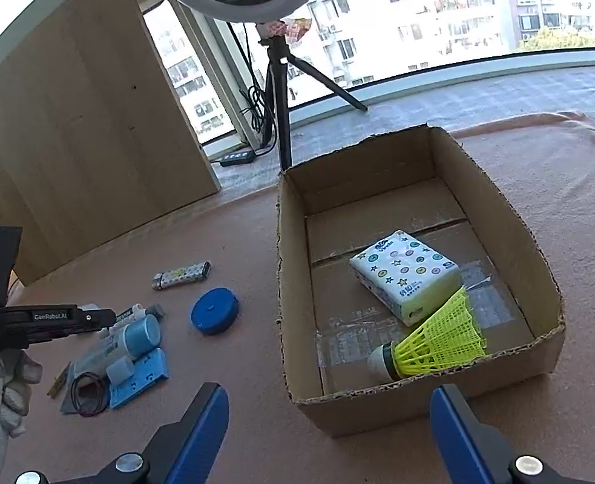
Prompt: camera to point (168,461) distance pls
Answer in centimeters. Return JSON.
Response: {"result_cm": 7.2}

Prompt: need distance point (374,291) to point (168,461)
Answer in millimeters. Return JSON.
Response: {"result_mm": 233}

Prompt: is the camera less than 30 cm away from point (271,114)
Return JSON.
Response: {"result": false}

